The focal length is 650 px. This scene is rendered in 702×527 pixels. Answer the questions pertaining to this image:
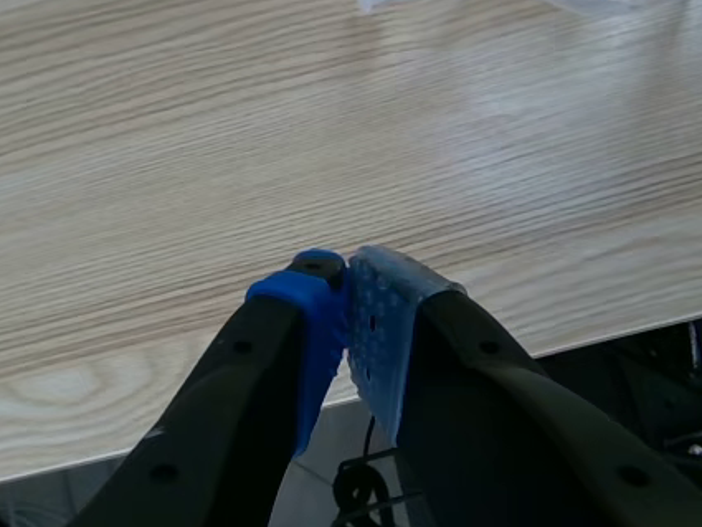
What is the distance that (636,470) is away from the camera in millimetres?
67

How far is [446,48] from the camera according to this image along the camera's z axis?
256 millimetres

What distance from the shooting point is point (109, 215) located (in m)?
0.250

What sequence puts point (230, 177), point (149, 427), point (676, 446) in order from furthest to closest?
point (676, 446) → point (230, 177) → point (149, 427)

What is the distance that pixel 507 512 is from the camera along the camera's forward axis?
77 millimetres

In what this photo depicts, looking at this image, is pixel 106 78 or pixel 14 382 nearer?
pixel 14 382

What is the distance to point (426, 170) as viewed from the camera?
0.801 ft

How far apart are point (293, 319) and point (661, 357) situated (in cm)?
38.9

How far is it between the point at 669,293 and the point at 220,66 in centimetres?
18.8

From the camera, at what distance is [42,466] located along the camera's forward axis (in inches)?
8.98

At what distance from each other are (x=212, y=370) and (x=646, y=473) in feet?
0.163

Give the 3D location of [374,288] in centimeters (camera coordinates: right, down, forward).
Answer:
(0.4, 0.4, 10.7)

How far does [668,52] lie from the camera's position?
248mm

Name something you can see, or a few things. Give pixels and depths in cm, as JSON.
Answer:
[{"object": "table", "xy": [94, 88], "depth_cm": 26.5}]

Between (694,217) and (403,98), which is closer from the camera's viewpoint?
(694,217)

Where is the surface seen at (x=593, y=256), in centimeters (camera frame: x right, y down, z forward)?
(8.3, -0.2, 23.1)

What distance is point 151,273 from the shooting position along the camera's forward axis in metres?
0.243

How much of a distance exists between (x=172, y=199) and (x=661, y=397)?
0.330 m
